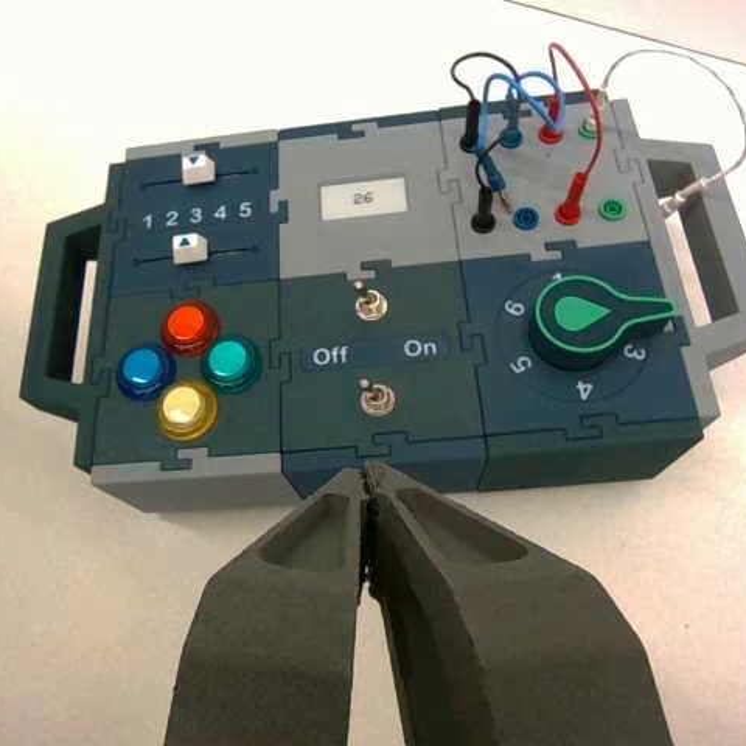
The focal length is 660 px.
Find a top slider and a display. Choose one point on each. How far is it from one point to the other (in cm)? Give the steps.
Top slider: at (201, 168), depth ≈ 39.6 cm
Display: at (362, 198), depth ≈ 38.5 cm
Offset across the image ≈ 9.8 cm
Depth offset = 39.6 − 38.5 = 1.1 cm
Distance = √(offset across the image² + depth offset²) = √(9.8² + 1.1²) = 9.9 cm
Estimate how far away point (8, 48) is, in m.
0.61
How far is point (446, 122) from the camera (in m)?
0.40
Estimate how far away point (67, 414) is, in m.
0.36
